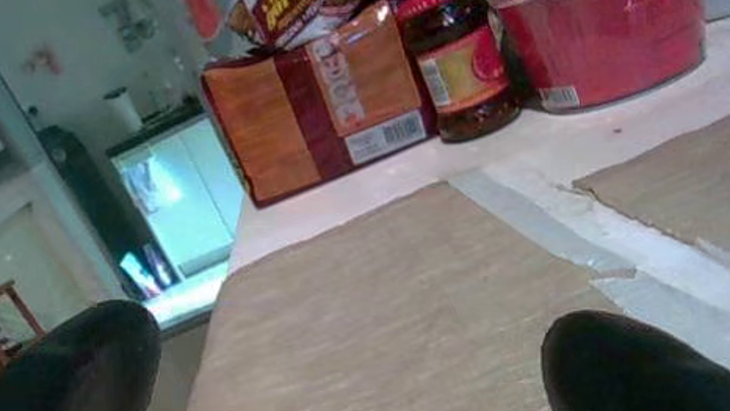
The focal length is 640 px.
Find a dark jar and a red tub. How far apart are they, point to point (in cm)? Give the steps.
Dark jar: pixel (448, 38), depth ≈ 43.8 cm
Red tub: pixel (613, 30), depth ≈ 38.0 cm
Offset in the image plane ≈ 8.8 cm
Depth offset = 43.8 - 38.0 = 5.8 cm
Distance = √(offset in the image plane² + depth offset²) = √(8.8² + 5.8²) = 10.5 cm
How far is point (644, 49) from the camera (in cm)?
38.3
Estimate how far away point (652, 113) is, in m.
0.362
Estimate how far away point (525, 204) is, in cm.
32.7
